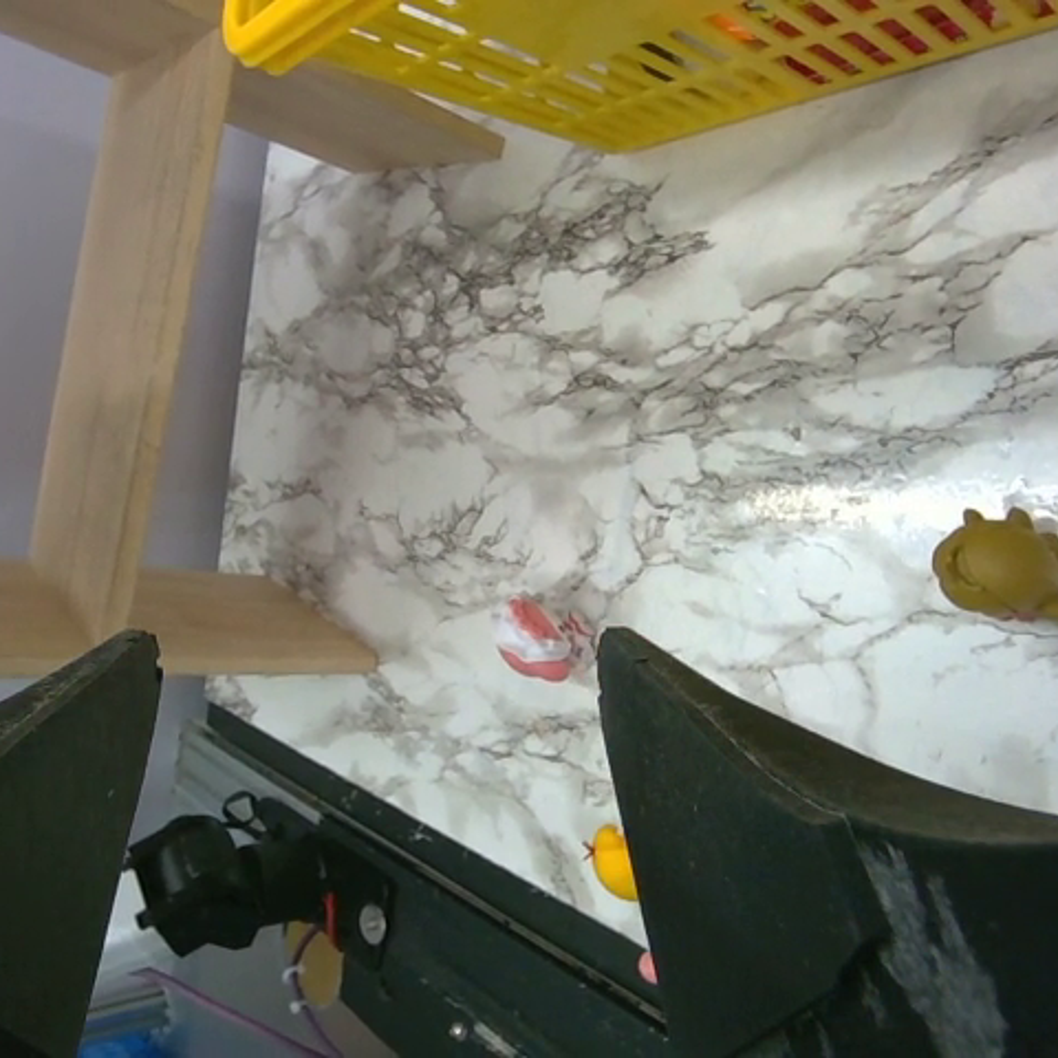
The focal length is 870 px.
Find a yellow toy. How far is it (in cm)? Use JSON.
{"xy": [1008, 571], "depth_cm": 29.9}
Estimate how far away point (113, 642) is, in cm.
13.6
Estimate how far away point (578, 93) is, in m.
0.424
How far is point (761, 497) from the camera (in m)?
0.427
